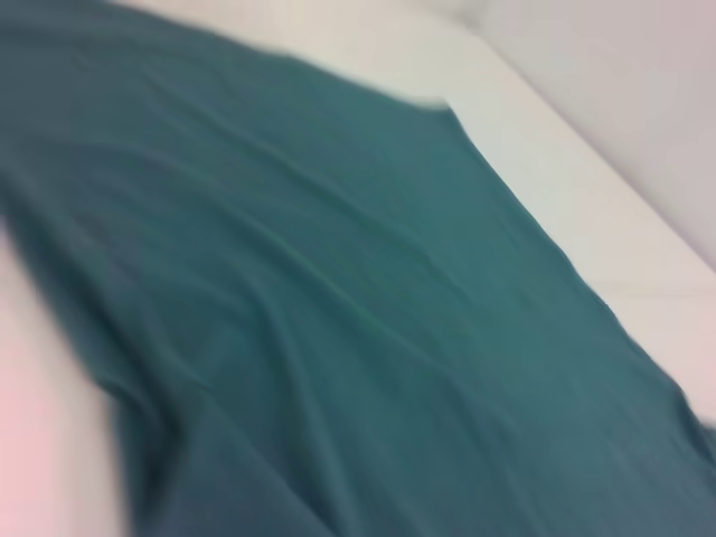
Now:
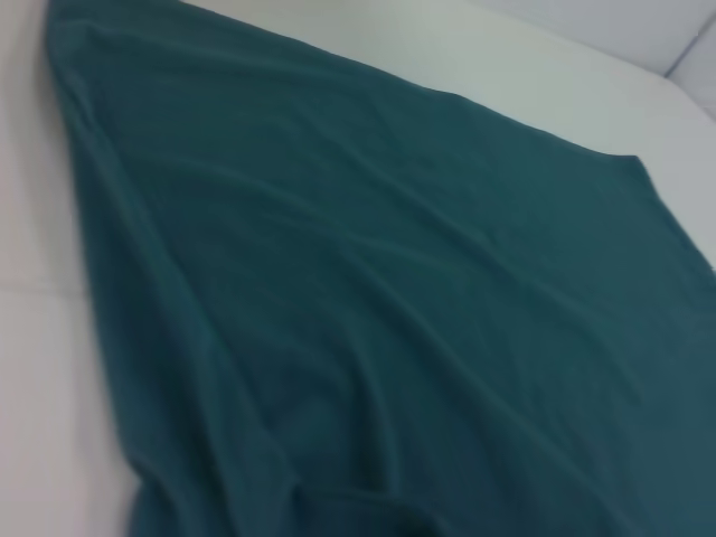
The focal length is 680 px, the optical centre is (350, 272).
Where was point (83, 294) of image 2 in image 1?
[20, 262]
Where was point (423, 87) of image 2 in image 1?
[264, 54]
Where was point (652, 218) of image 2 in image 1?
[464, 156]
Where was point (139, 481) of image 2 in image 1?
[109, 397]
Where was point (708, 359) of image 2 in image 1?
[513, 262]
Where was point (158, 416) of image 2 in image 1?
[112, 348]
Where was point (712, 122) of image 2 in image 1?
[504, 68]
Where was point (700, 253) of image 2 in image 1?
[502, 181]
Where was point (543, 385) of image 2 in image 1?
[397, 294]
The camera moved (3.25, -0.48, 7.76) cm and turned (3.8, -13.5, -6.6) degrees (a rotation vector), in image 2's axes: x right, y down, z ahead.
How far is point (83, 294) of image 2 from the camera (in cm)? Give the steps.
In image 1: (20, 262)
Lens distortion: small
Corrected for the turn = (20, 262) rotated by (-3.8, 13.5, 6.6) degrees = (201, 280)
Disparity in x = 201 - 83 = 118 px
Pixels from centre = 201 - 350 = -149 px
Depth = (focal length * move right - pixels from centre * move ahead) / disparity = (680 * 3.25 - (-149) * 7.76) / 118 = (2210 - (-1156.24)) / 118 = 3366.24 / 118 = 28.5 cm
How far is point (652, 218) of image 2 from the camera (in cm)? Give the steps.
In image 1: (464, 156)
Lens distortion: small
Corrected for the turn = (464, 156) rotated by (-3.8, 13.5, 6.6) degrees = (648, 220)
Disparity in x = 648 - 652 = -4 px, too small to triangulate
Depth ≈ 58.0 cm
